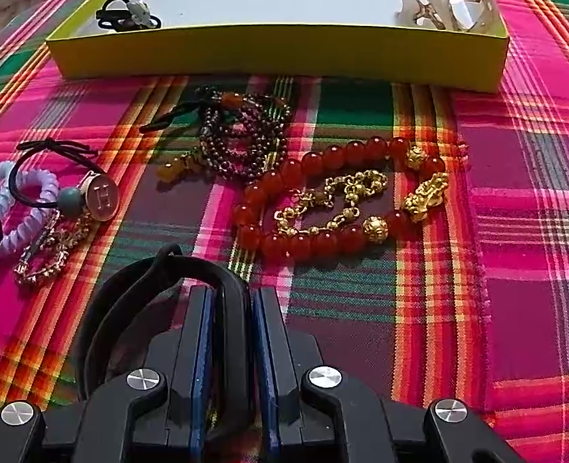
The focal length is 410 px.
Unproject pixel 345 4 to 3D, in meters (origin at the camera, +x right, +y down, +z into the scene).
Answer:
(0.046, -0.153, 0.249)

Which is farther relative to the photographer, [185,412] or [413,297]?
[413,297]

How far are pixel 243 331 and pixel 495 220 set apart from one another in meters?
0.106

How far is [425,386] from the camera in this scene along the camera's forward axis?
0.116m

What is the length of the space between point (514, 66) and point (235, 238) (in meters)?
0.189

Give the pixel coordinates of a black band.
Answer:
[165, 276]

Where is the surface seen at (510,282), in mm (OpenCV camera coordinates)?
(82, 19, 131)

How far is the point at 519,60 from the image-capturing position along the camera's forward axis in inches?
7.95

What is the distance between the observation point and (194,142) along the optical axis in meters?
0.188

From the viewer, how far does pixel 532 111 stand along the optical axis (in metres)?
0.178

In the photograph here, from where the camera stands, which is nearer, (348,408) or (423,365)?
(348,408)

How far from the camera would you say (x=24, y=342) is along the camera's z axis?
0.439 ft

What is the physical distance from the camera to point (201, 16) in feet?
0.853

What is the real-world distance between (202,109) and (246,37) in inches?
1.74

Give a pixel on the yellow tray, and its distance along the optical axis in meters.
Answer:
(278, 56), 0.198 meters

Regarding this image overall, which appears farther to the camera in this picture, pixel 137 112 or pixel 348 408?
pixel 137 112

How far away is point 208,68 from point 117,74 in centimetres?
6.5

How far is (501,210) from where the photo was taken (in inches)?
5.82

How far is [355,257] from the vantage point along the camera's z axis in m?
0.145
